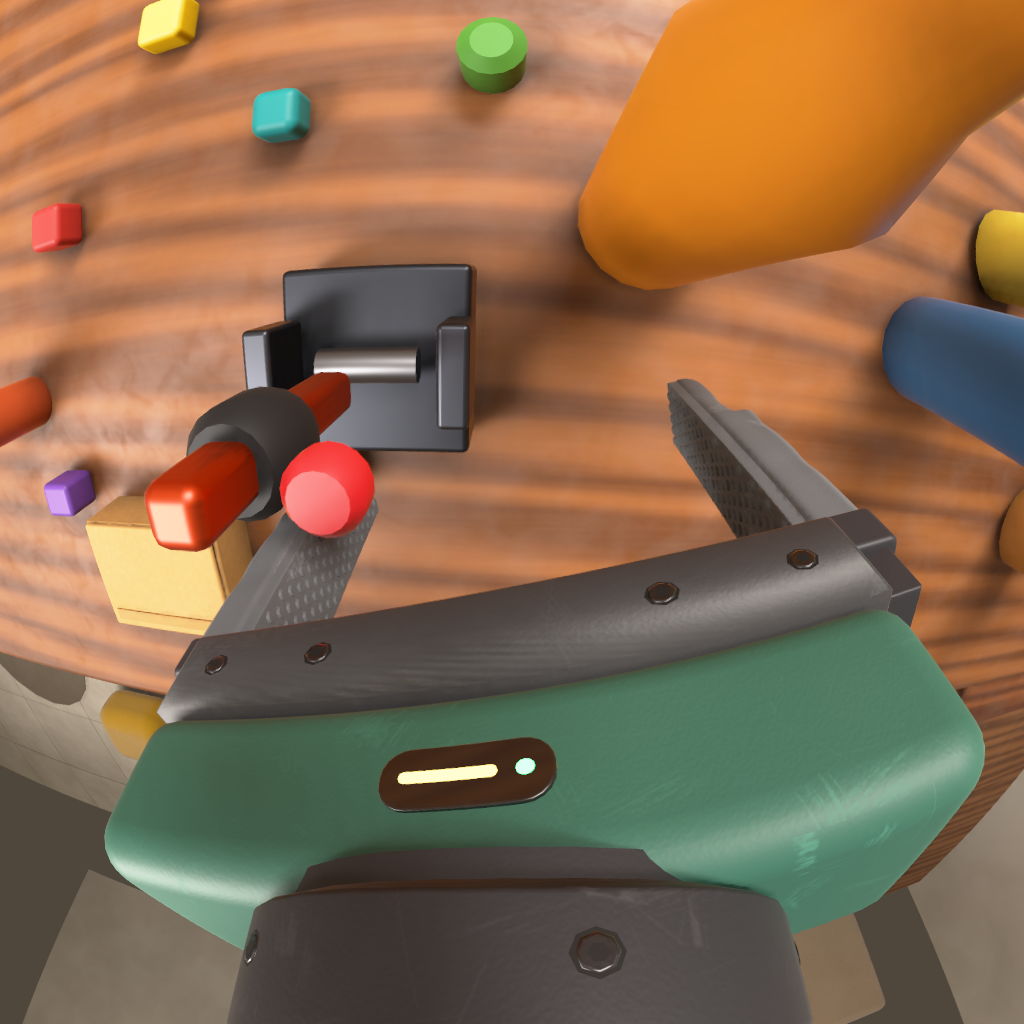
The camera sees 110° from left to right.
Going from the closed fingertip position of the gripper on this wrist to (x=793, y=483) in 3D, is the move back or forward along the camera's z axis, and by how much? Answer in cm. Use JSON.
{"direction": "back", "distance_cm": 8.5}

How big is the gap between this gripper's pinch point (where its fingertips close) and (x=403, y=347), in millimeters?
122

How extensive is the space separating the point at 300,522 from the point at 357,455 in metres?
0.02

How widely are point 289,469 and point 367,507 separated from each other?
21 millimetres

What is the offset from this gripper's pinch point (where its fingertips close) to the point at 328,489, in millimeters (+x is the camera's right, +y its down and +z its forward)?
(-42, 17, -71)

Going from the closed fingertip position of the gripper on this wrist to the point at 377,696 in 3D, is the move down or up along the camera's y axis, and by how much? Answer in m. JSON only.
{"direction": "down", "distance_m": 0.046}

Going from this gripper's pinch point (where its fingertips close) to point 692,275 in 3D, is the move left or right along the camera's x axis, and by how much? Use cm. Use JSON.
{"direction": "right", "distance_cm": 8.1}

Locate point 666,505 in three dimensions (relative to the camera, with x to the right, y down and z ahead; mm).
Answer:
(113, -5, 378)

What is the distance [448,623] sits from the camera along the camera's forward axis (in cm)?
7.4

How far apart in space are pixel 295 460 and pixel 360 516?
0.066 feet

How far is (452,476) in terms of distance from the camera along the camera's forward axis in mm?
367

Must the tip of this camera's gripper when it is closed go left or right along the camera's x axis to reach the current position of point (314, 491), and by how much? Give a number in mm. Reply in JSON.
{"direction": "left", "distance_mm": 46}

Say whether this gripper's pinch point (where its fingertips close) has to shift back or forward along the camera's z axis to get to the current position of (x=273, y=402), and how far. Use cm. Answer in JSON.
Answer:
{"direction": "back", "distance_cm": 4.5}

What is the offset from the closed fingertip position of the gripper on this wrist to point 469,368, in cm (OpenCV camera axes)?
(-2.1, -4.5, 5.9)

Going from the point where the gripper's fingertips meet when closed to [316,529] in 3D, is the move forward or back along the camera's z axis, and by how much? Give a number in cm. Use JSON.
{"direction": "back", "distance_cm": 6.6}

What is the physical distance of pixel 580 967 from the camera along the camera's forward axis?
26 mm

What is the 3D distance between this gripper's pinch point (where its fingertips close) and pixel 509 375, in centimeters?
16.6

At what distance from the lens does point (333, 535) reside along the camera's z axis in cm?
12.1

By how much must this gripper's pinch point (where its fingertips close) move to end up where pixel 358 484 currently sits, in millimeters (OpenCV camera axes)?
(-36, 16, -68)

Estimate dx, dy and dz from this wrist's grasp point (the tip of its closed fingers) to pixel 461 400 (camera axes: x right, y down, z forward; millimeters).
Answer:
(-25, -30, 63)
